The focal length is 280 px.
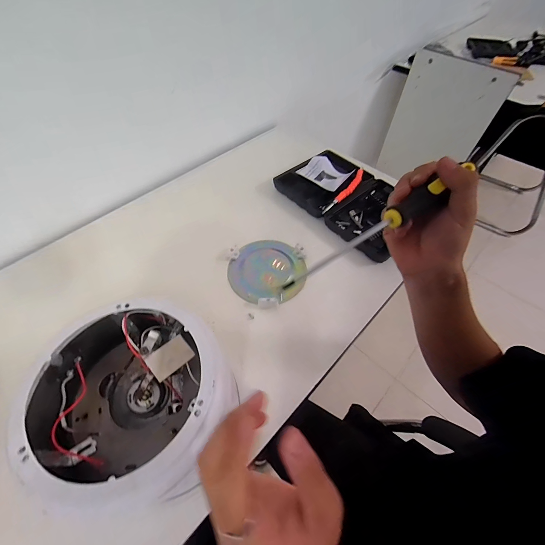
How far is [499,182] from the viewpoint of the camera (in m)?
1.642

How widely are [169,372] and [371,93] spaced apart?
4.480 ft

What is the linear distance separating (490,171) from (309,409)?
1790 mm

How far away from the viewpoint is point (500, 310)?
1431mm

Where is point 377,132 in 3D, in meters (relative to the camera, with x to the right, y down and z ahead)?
(0.503, -0.671, 1.329)

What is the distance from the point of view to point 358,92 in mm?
1216

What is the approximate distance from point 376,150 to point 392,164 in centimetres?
10.6

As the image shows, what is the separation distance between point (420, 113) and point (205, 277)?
117.7cm

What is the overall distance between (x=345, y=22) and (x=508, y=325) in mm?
1609

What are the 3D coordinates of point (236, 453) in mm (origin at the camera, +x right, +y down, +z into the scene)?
(-21, 108, 164)

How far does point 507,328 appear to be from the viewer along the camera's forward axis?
4.785 feet

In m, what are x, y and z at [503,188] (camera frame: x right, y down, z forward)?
(1.350, -0.489, 1.617)

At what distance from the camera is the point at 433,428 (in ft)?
1.756

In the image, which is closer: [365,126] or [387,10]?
[387,10]

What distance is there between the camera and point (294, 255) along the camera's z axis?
0.587 meters

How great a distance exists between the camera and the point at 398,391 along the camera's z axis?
1.150 meters

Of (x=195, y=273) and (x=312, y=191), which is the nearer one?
(x=195, y=273)

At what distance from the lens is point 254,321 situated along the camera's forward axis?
50.4 cm

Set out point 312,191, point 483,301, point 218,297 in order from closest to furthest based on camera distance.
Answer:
1. point 218,297
2. point 312,191
3. point 483,301

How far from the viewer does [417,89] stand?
1.111m

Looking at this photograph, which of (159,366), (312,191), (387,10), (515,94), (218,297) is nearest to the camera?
(159,366)

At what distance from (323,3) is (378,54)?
28.2 centimetres

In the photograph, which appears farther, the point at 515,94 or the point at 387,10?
the point at 387,10
